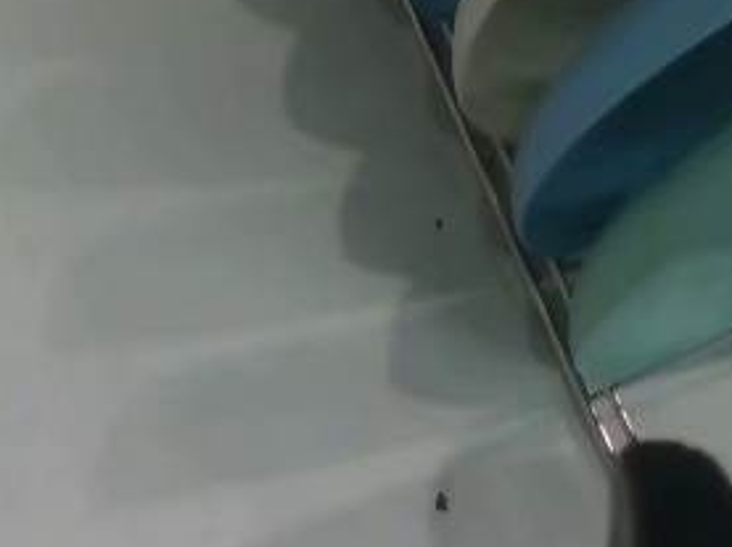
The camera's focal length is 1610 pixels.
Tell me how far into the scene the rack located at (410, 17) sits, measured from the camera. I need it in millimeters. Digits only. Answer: 463
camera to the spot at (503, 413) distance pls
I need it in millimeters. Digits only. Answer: 430
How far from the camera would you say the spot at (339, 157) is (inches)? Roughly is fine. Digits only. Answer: 17
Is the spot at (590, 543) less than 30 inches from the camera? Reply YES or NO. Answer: YES.
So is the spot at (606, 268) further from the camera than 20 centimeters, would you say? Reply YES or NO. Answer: YES.
